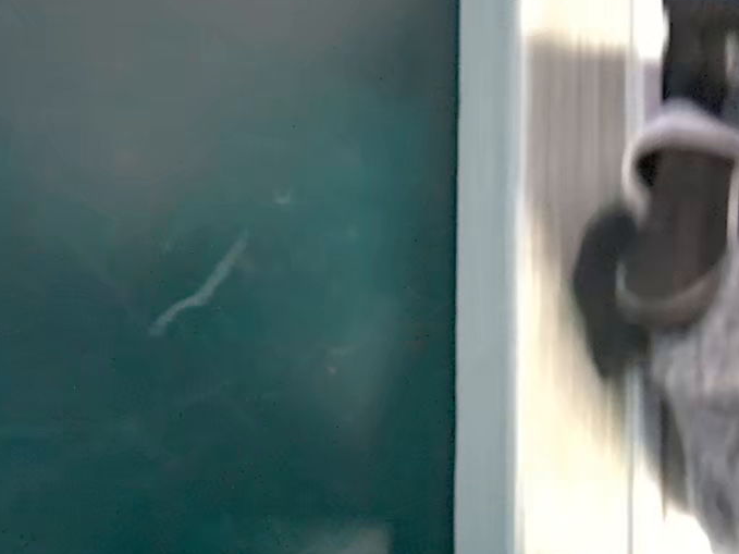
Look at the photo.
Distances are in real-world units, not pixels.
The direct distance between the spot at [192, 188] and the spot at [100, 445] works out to 2.8 centimetres.
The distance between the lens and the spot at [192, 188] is 9.3 centimetres.
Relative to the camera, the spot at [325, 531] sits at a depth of 9.6 centimetres.
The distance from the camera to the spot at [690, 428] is 6.8 centimetres.
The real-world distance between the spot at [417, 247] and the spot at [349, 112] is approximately 1.8 centimetres.
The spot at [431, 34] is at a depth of 9.5 centimetres.
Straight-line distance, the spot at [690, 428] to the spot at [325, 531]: 4.8 centimetres.
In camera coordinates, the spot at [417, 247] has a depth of 9.6 centimetres.
